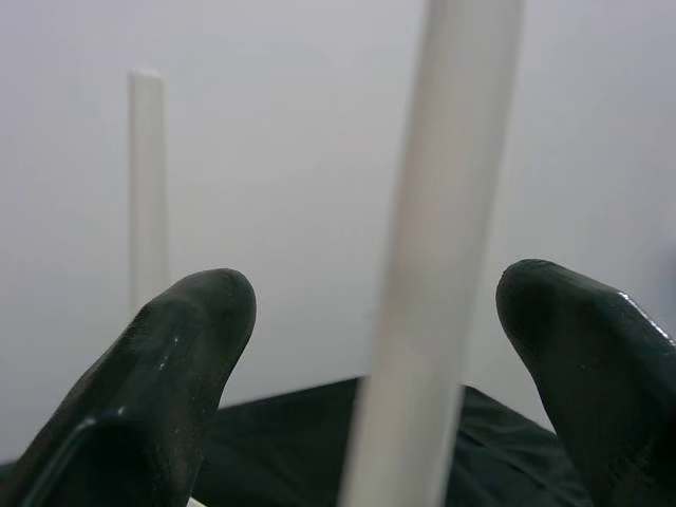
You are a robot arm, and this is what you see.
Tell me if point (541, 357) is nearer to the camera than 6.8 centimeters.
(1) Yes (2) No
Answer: 2
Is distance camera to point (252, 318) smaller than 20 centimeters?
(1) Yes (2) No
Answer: 1
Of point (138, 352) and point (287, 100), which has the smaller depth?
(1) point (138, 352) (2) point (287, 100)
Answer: 1
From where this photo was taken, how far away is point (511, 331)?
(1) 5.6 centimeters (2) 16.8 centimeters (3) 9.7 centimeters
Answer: 3
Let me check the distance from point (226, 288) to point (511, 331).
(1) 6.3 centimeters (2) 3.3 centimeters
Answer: 1
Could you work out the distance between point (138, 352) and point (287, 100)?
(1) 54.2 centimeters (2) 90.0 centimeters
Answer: 1
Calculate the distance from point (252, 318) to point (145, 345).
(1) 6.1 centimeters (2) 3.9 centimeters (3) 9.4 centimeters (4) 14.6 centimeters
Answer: 2
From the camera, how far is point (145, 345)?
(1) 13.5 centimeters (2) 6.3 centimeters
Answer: 2
